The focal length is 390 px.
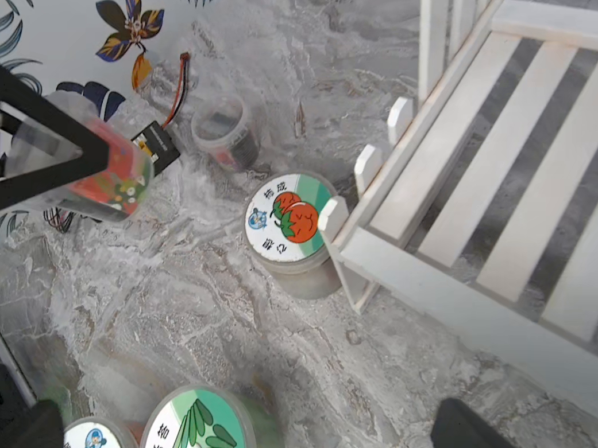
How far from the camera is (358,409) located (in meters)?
0.33

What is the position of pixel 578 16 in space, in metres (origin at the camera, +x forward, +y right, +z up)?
(0.267, 0.178, 0.126)

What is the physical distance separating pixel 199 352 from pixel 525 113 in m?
0.33

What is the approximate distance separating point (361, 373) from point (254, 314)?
111 mm

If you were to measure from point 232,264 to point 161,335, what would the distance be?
10.1 cm

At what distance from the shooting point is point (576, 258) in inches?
8.51

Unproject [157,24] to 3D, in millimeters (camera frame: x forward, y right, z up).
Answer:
(615, -242, 316)

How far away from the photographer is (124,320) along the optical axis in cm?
40.9

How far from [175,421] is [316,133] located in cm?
31.6

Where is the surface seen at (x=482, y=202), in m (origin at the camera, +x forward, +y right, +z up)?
(0.240, 0.105, 0.012)

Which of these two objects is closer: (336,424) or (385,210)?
(385,210)

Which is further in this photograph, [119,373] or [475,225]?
[119,373]

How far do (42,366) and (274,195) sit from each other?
32.7 centimetres

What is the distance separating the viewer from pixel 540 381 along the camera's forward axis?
195 millimetres

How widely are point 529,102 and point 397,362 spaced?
0.672ft

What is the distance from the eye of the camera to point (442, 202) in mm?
258

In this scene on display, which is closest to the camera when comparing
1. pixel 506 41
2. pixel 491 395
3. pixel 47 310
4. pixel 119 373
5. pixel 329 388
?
pixel 506 41

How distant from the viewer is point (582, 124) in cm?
24.7

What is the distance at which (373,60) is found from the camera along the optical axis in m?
0.48

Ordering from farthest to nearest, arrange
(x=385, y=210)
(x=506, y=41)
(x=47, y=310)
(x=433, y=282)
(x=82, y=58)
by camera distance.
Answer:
(x=82, y=58)
(x=47, y=310)
(x=506, y=41)
(x=385, y=210)
(x=433, y=282)

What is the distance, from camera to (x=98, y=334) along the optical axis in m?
0.41

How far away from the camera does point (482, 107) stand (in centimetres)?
27.3

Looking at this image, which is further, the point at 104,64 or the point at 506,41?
the point at 104,64
